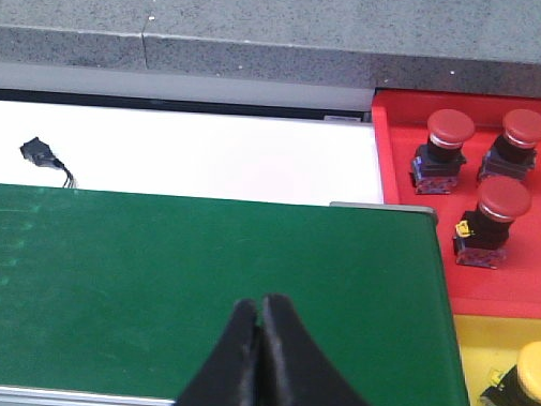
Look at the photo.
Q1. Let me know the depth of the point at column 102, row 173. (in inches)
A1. 19.4 inches

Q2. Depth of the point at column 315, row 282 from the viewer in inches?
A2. 13.8 inches

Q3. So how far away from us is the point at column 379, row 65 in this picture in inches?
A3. 19.2 inches

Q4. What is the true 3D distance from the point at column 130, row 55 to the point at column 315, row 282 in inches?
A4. 11.2 inches

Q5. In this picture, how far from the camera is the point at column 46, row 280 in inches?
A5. 13.4 inches

